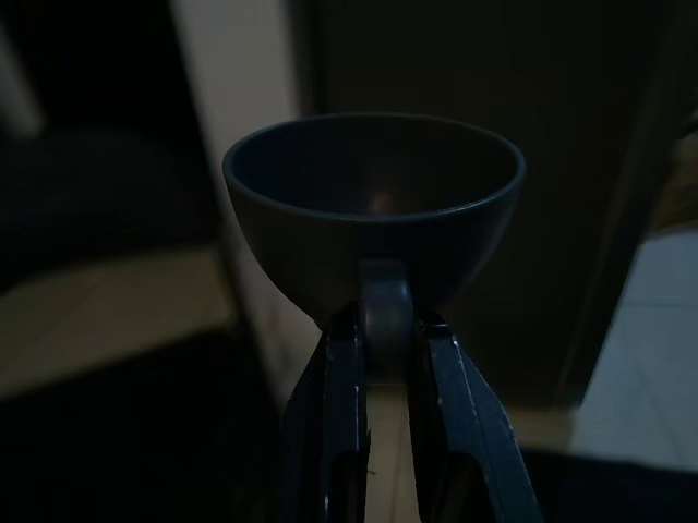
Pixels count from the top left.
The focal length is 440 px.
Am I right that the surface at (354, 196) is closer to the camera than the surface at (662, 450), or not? yes
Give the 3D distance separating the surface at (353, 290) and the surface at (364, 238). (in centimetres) Looks like 1.6 centimeters.
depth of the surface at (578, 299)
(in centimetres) It's 78.9 centimeters away.
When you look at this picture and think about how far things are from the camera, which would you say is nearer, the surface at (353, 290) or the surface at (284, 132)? The nearer one is the surface at (353, 290).
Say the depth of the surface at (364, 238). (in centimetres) 10.4 centimeters or so.
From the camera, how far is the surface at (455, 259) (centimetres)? About 11.4 centimeters from the camera.
